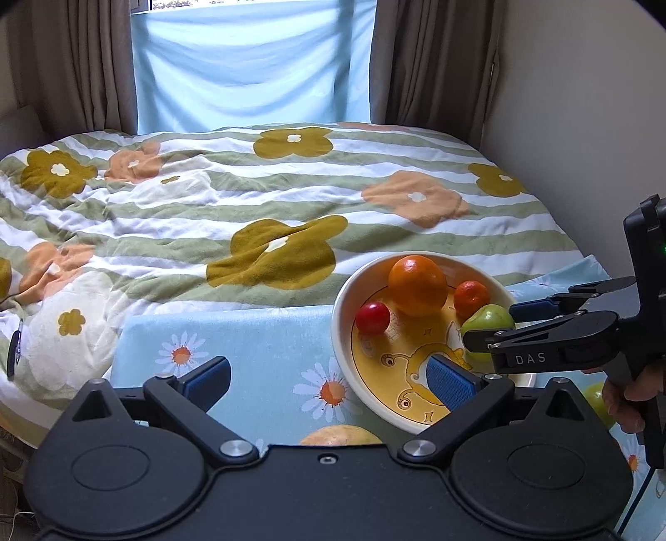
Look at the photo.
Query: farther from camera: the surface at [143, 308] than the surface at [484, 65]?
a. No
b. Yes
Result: a.
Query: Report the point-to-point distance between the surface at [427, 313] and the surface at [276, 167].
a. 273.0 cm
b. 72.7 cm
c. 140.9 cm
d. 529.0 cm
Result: b.
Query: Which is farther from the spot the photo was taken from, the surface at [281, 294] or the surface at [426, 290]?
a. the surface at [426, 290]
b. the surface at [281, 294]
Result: b.
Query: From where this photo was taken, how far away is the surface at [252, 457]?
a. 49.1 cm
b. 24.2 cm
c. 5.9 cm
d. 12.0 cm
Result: c.
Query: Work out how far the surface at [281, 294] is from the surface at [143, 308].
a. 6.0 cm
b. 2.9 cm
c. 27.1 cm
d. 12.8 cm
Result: c.
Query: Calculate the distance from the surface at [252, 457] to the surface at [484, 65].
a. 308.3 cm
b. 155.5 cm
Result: b.
